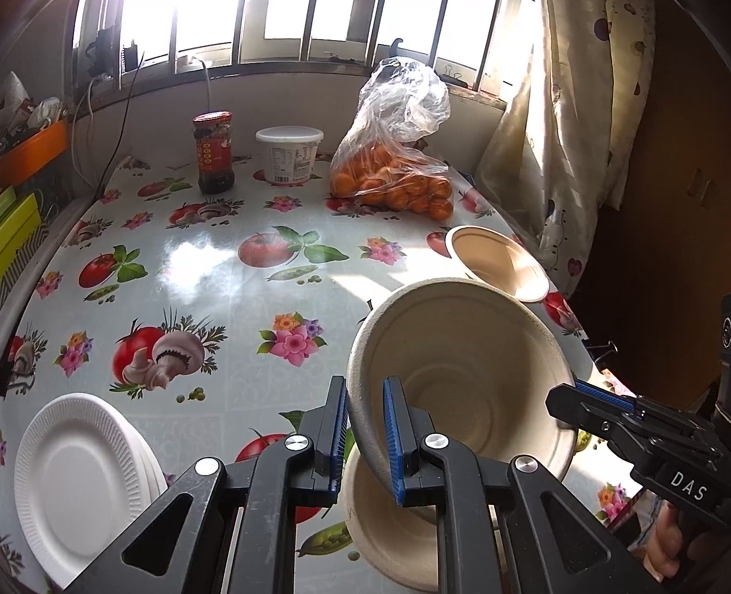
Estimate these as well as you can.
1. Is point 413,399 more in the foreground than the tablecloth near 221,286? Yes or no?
yes
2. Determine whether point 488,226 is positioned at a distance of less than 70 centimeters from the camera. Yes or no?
yes
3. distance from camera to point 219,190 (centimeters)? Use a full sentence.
The estimated depth of point 219,190 from the camera is 43.4 centimeters.
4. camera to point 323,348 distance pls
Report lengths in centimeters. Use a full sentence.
Point 323,348 lies at roughly 25.0 centimeters from the camera.
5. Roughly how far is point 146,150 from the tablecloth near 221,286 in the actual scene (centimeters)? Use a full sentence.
The 3D distance between point 146,150 and the tablecloth near 221,286 comes to 49.8 centimeters.
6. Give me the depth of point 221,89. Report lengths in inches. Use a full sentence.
In this image, the depth of point 221,89 is roughly 17.1 inches.
